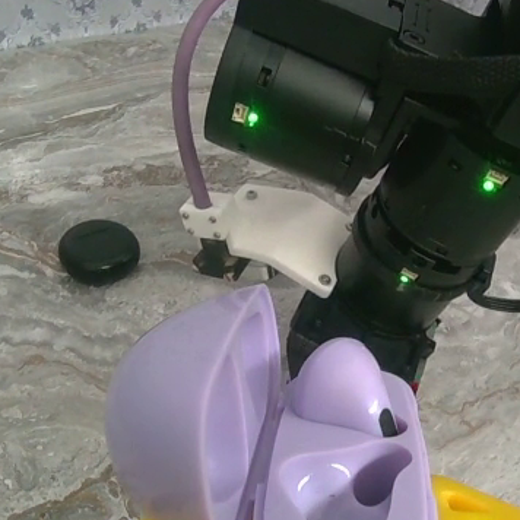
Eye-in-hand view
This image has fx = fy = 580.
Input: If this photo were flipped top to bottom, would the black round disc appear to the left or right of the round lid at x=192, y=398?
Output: left
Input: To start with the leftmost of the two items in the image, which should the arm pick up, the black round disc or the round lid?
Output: the black round disc
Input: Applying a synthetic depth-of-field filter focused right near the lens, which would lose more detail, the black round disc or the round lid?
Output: the black round disc
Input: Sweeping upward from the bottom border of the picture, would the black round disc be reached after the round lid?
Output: yes
